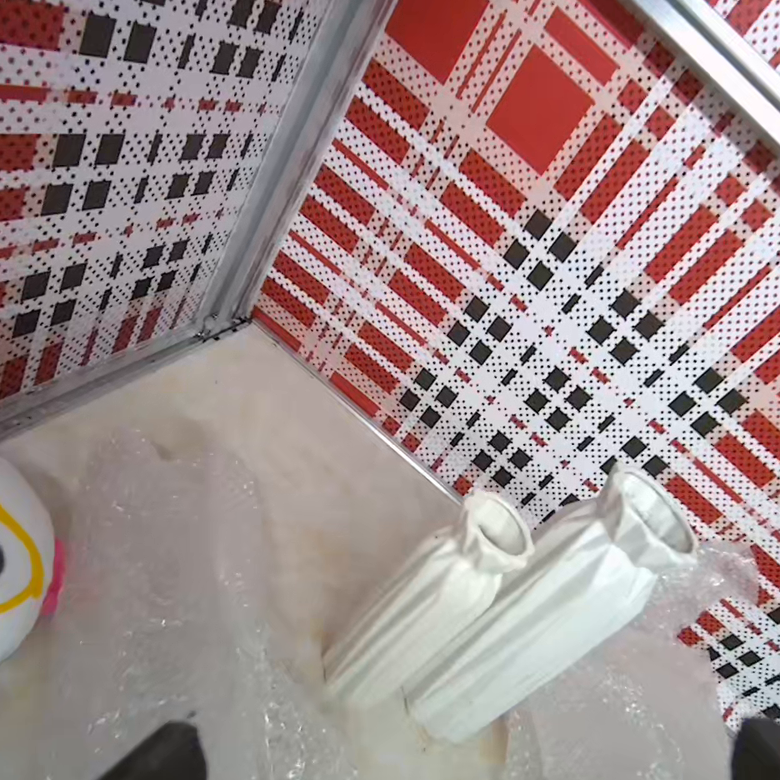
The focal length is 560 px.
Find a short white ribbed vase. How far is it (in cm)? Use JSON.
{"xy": [437, 596], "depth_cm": 33.4}
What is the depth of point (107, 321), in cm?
49.4
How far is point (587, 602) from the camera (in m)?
0.34
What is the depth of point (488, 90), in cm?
48.8
